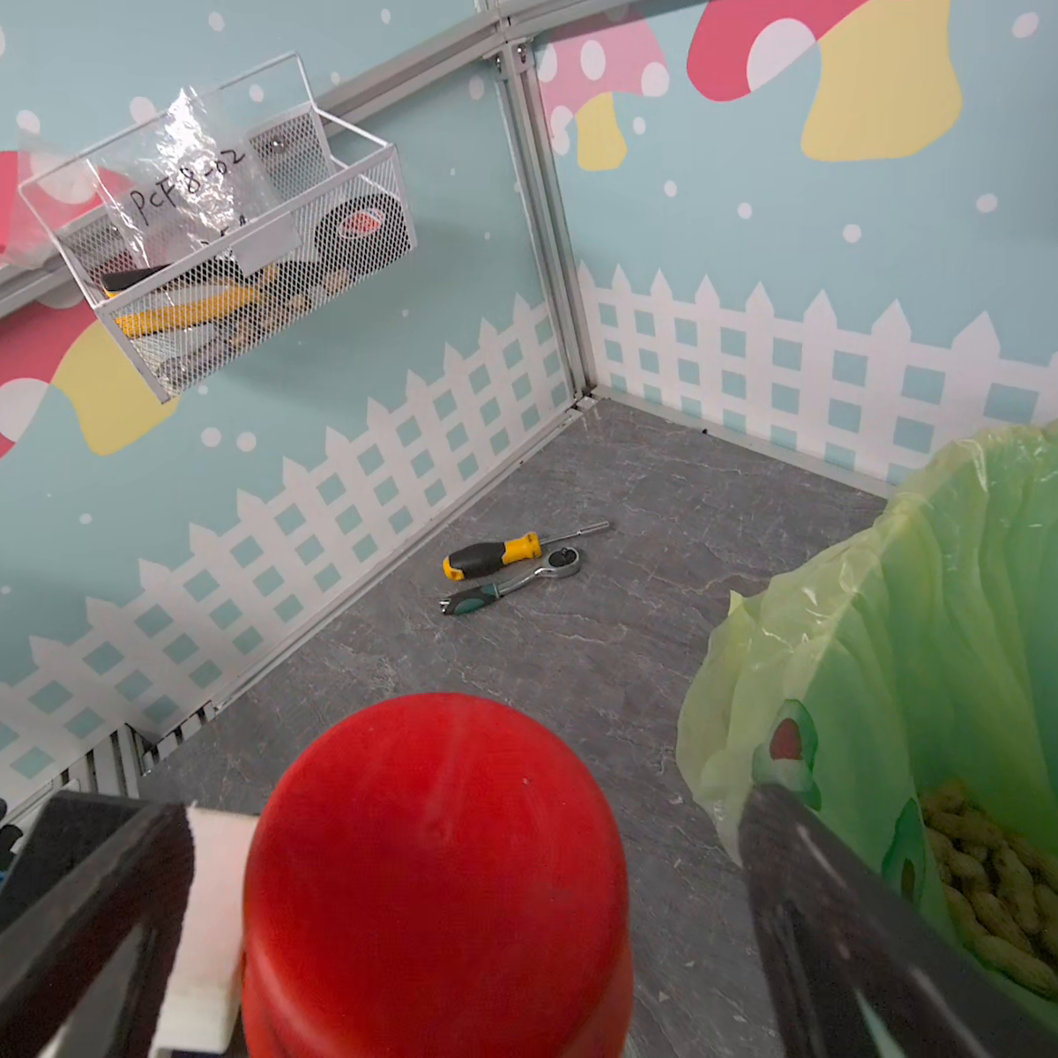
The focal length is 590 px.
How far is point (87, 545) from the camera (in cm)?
59.5
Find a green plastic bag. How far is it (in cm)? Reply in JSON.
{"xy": [1050, 637], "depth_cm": 25.8}
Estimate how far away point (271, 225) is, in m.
0.437
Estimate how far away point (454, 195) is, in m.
0.680
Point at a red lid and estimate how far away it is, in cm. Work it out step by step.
Position in the image: (439, 890)
Edges: (246, 876), (626, 876)
Size in pixels = 626 - 246 = 380 px
Real size ≈ 6.2 cm
Depth = focal length * real size / size in pixels = 590 * 6.2 / 380 = 9.6 cm
